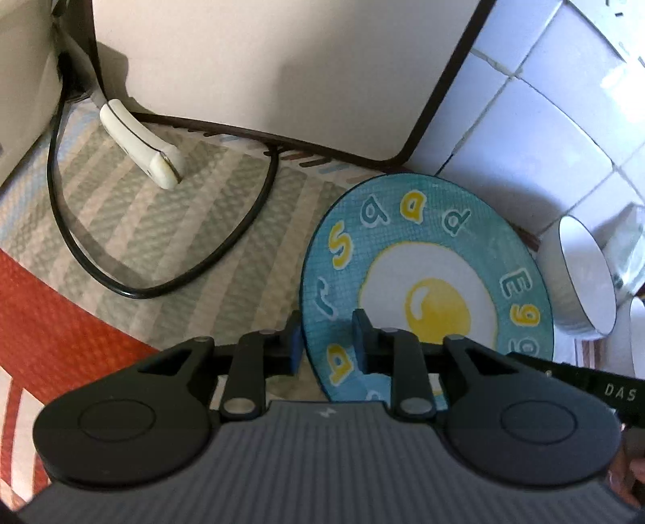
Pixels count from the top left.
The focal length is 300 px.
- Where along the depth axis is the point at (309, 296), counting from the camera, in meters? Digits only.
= 0.152
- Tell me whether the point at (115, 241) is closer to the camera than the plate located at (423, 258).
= Yes
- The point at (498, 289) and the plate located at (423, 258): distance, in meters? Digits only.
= 0.073
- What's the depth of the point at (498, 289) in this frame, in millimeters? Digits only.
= 213
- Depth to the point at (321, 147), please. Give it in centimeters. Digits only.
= 23.0
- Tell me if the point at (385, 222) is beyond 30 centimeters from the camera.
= No
